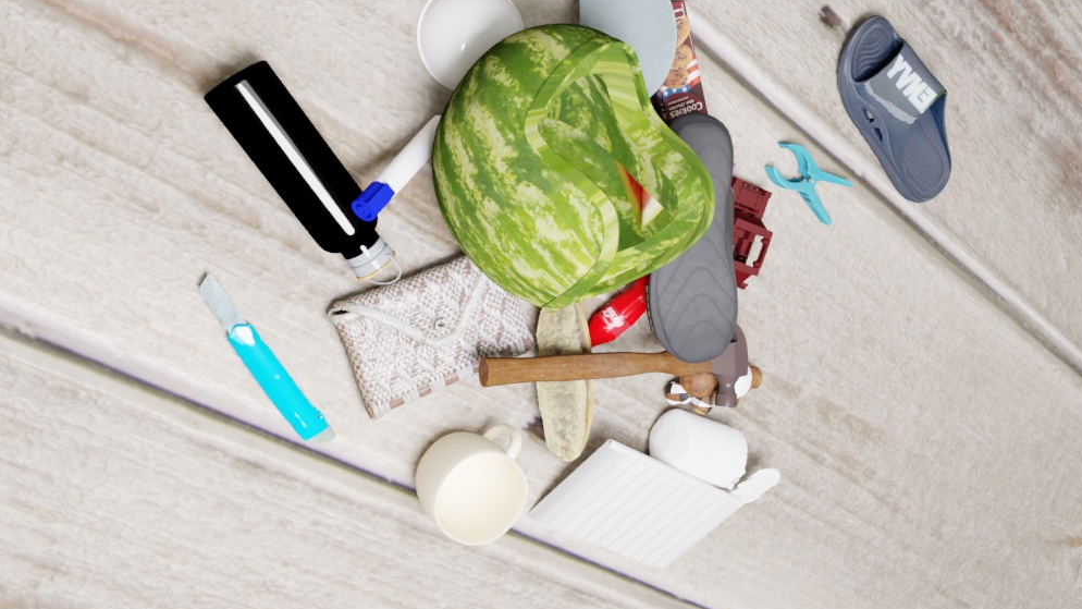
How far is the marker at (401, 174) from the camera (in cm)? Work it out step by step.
Edges: (440, 117), (353, 211)
Actual span parallel to the image plane ≈ 12.0 cm
Apparent span = √((440 - 353)² + (211 - 117)²) = 128 px
Focal length ≈ 1000 px
Distance = focal length · actual span / apparent span = 1000 · 12.0 / 128 = 93.8 cm
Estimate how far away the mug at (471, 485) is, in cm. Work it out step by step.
Edges: (470, 431), (470, 546)
Actual span parallel to the image plane ≈ 11.7 cm
Apparent span = 546 - 431 = 115 px
Distance = focal length · actual span / apparent span = 1000 · 11.7 / 115 = 101.7 cm
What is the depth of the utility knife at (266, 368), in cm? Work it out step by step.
Edges: (199, 282), (322, 441)
Actual span parallel to the image plane ≈ 18.9 cm
Apparent span = √((322 - 199)² + (441 - 282)²) = 201 px
Distance = focal length · actual span / apparent span = 1000 · 18.9 / 201 = 94.0 cm
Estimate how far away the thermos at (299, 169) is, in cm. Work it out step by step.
Edges: (231, 75), (379, 272)
Actual span parallel to the image plane ≈ 22.4 cm
Apparent span = √((379 - 231)² + (272 - 75)²) = 246 px
Distance = focal length · actual span / apparent span = 1000 · 22.4 / 246 = 91.1 cm
